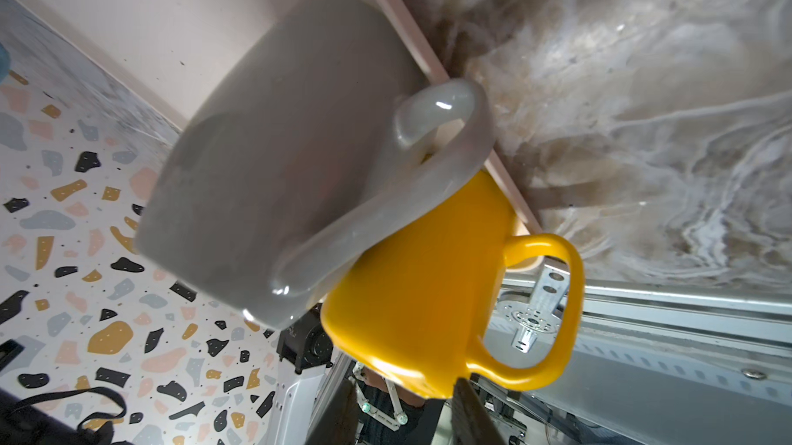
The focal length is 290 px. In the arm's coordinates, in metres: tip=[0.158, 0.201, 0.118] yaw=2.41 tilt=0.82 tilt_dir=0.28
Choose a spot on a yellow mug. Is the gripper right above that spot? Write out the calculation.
Yellow mug: at (406, 312)
Where the gripper would land: (501, 177)
Error right in the image ≈ -0.011 m
Error up in the image ≈ -0.016 m
Image right, in the arm's axes = (cos(yaw), sin(yaw)) = (cos(2.41), sin(2.41)) = (-0.744, 0.668)
Image up, in the arm's axes = (-sin(yaw), cos(yaw)) = (-0.668, -0.744)
Move = error right * image right + error up * image up = -0.011 * (-0.744, 0.668) + (-0.016) * (-0.668, -0.744) = (0.019, 0.005) m
New position = tip + move = (0.158, 0.201) + (0.019, 0.005) = (0.177, 0.206) m
Length of the move = sqrt(0.019^2 + 0.005^2) = 0.01965 m
Lined up (within 0.02 m)? 0.01965 < 0.02, so yes
